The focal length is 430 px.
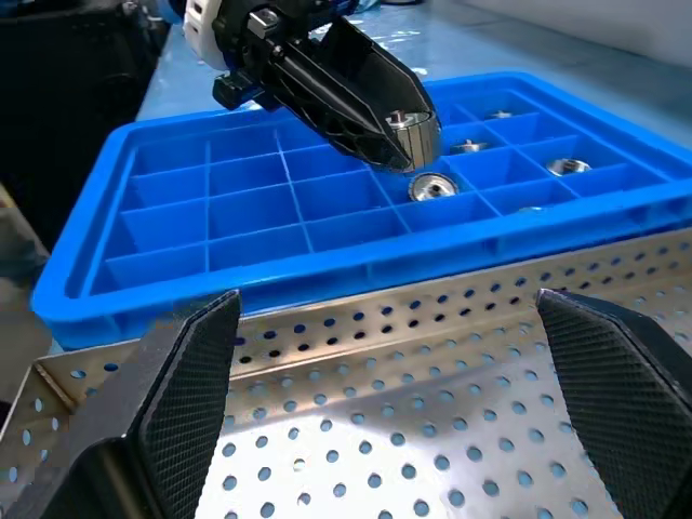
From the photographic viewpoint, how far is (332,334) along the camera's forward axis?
21.3 centimetres

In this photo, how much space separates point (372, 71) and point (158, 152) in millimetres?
213

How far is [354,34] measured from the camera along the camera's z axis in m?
0.196

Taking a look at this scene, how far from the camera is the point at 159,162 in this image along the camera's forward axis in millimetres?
342

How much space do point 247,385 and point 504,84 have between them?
1.104 ft

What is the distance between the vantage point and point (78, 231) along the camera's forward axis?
23.0 cm

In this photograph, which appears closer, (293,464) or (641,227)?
(293,464)

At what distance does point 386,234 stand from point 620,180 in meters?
0.161

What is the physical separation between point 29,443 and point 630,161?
0.362m

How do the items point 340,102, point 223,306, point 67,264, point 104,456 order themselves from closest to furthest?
point 104,456
point 223,306
point 340,102
point 67,264

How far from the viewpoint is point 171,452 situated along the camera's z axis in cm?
6.5

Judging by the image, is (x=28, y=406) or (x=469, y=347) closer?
(x=28, y=406)

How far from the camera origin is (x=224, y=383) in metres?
0.090

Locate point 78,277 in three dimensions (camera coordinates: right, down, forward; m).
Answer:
(-0.129, 0.009, 0.212)

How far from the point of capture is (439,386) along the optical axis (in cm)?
20.7

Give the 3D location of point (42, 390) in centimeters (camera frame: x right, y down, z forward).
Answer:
(-12.9, 5.7, 18.6)

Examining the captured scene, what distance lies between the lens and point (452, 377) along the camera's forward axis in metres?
0.210

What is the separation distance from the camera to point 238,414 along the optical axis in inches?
7.96

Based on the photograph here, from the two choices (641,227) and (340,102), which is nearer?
(340,102)

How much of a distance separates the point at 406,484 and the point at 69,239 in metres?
0.206

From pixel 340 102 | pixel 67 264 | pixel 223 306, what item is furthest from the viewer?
pixel 67 264

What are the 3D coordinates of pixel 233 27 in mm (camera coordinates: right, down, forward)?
(-42, -95, 173)

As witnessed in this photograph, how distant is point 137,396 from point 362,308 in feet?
0.492
